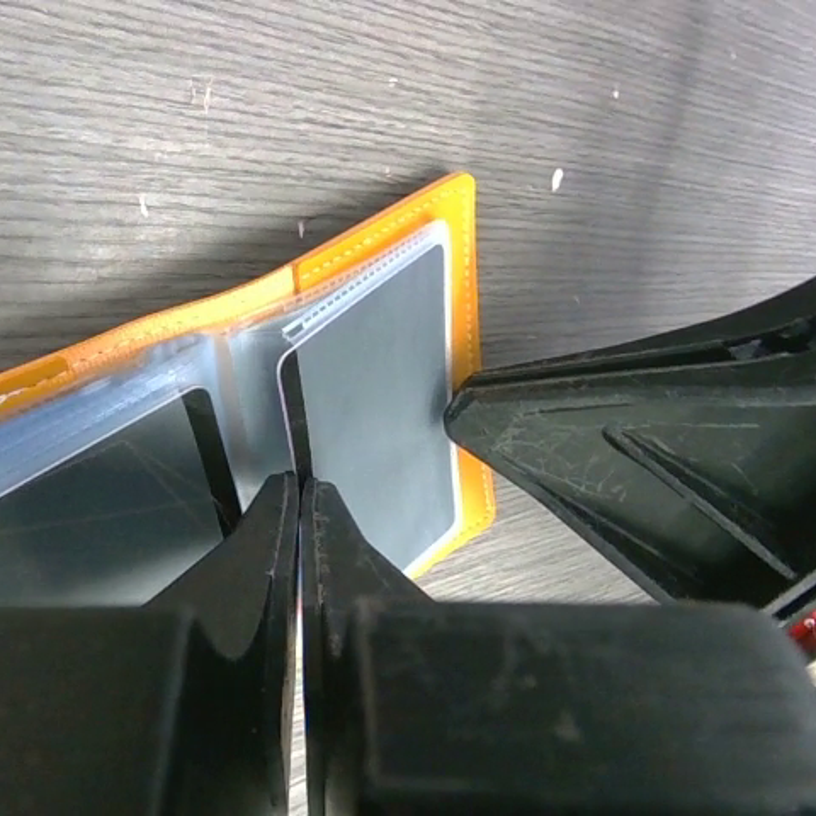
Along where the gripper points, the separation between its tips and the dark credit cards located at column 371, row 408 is 2.3 cm.
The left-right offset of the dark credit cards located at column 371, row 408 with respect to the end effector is 1.7 cm to the right.
